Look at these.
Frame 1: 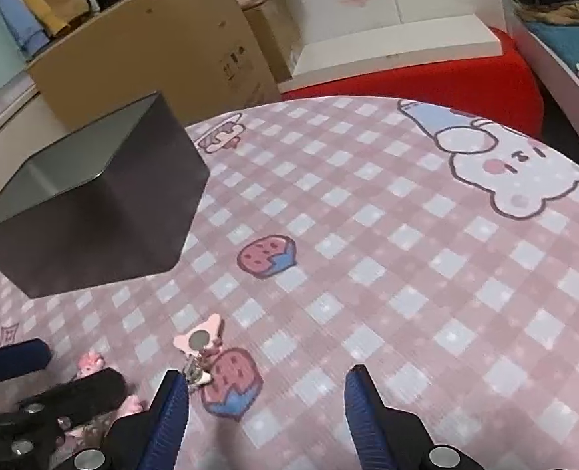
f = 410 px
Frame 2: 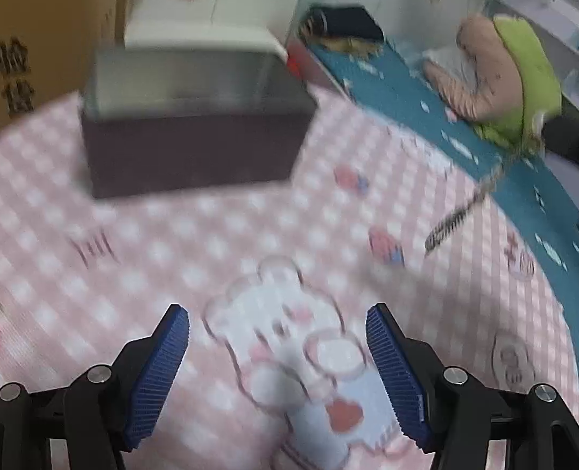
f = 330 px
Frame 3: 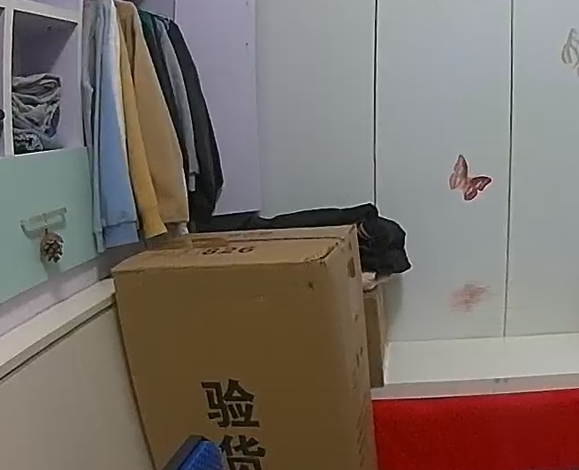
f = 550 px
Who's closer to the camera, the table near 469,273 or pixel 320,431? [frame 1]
pixel 320,431

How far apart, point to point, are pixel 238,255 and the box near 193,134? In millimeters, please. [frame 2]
roughly 76 mm

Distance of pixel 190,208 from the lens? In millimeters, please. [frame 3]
roughly 1505 mm

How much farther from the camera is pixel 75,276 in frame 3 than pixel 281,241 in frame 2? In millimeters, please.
890 mm

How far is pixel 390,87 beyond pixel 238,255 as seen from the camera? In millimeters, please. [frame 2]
roughly 1007 mm

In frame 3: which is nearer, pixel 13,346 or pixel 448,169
pixel 13,346

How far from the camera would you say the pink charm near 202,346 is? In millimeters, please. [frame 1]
roughly 169 mm

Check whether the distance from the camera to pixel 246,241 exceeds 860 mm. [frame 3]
yes

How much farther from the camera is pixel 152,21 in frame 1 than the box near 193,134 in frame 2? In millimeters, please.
531 mm

